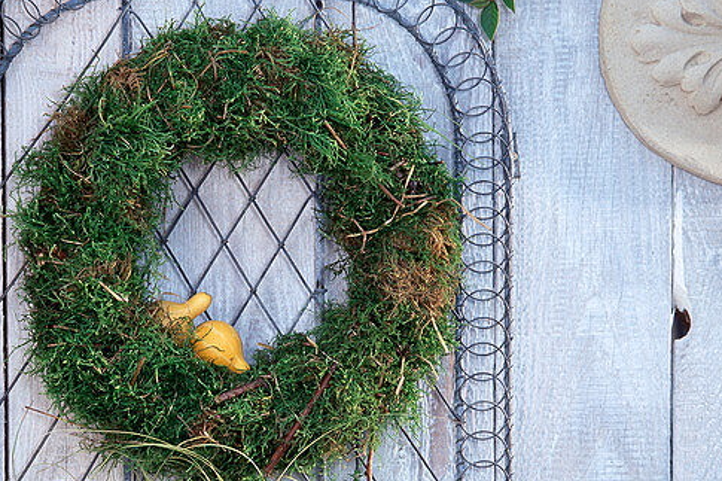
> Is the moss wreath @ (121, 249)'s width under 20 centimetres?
no
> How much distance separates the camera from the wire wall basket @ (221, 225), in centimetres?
135.3
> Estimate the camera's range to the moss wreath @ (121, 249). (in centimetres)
130.0
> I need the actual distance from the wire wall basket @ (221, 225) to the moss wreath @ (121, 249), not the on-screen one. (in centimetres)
8.9
